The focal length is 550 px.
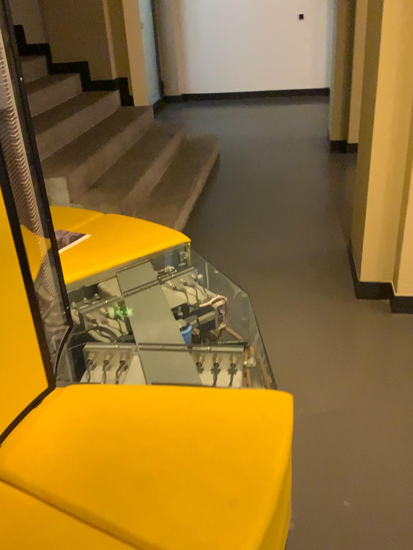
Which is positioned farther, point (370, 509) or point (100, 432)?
point (370, 509)

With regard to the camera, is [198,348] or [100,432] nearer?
[100,432]

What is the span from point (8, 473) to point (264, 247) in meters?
2.29

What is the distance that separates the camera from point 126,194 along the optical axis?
3.53 m

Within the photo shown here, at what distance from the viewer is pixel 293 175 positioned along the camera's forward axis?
14.2 feet

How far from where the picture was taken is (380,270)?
256cm

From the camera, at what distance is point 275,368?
7.20 ft

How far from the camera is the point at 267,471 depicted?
3.54 ft

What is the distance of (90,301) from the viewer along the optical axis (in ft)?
6.09

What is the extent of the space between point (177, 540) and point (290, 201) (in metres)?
3.13

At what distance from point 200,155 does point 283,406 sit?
144 inches

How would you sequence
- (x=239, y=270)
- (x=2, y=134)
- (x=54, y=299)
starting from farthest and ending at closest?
1. (x=239, y=270)
2. (x=54, y=299)
3. (x=2, y=134)

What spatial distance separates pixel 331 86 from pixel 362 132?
9.00 ft

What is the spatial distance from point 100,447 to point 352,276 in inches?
72.3

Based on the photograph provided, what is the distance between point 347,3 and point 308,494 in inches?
165

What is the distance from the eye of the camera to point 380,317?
2.48 metres

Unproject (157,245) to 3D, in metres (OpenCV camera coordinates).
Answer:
(-0.19, -0.12, 2.13)

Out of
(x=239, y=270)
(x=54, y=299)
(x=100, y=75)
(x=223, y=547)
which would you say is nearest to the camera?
(x=223, y=547)

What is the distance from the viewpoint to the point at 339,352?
7.38ft

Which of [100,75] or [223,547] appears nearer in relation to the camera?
[223,547]

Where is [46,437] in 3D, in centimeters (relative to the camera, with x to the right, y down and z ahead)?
(-35, 35, 119)

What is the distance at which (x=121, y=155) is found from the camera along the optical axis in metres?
4.05

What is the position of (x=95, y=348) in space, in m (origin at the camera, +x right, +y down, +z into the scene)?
(-0.33, 0.21, 1.60)
